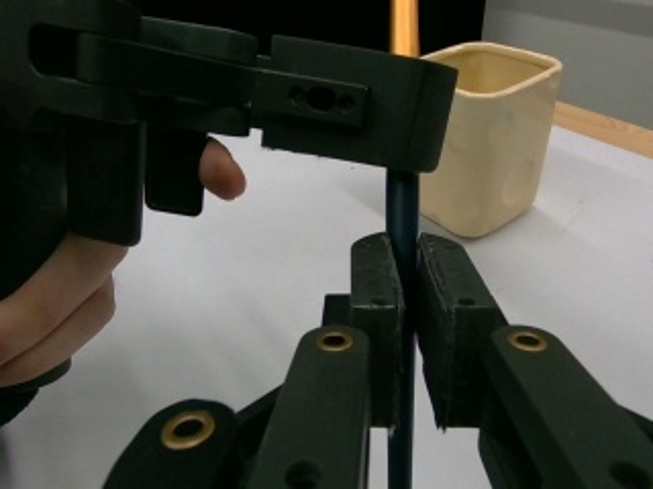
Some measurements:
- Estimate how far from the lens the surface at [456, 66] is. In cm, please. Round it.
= 31
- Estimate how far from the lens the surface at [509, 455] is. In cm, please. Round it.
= 6
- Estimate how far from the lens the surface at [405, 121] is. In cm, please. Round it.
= 8
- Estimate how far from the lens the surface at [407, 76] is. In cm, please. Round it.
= 7
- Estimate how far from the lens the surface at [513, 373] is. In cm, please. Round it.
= 6
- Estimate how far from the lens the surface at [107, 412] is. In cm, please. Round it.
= 24
